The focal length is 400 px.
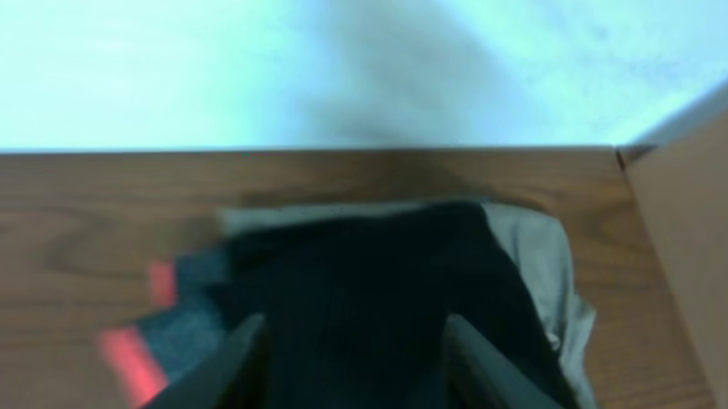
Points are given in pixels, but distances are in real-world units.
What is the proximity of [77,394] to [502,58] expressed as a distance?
388 millimetres

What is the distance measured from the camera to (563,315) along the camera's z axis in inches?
13.78

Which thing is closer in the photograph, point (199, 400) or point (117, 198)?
point (199, 400)

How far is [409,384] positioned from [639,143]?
0.37 metres

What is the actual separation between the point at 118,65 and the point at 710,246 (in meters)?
0.50

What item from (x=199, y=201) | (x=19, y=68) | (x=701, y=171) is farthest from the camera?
(x=701, y=171)

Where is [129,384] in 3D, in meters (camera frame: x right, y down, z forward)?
(-0.168, 0.129, 0.285)

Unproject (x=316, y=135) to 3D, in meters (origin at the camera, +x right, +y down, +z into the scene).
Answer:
(-0.043, -0.063, 0.365)

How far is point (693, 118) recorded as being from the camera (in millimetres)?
381

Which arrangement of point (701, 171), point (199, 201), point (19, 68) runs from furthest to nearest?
point (701, 171)
point (199, 201)
point (19, 68)

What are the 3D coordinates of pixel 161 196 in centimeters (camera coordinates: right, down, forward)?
(-17.3, -0.7, 34.0)

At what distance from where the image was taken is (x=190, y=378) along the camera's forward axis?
6.3cm

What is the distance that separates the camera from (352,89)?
1.017 ft

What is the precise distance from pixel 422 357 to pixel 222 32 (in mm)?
256

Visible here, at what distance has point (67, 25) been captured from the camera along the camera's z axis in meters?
0.22

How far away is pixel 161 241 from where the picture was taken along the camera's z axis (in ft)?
1.07

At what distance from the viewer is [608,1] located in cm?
25.6

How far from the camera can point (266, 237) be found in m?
0.31

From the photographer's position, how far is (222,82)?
0.28 meters

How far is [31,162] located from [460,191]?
0.38 meters

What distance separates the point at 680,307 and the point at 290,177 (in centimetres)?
39.4

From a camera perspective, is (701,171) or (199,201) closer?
(199,201)
